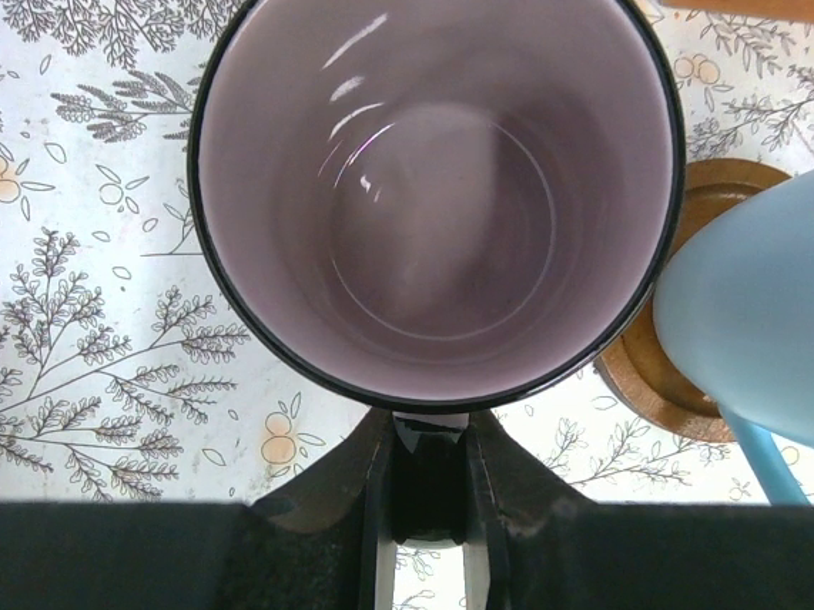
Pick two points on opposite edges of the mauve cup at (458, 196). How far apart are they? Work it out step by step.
Real size ≈ 8.6 cm
Edge pixels: (191, 196), (679, 196)
Size in pixels = 679 - 191 = 488 px
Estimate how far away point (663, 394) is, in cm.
21.1
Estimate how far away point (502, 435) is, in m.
0.107
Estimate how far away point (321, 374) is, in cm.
9.8
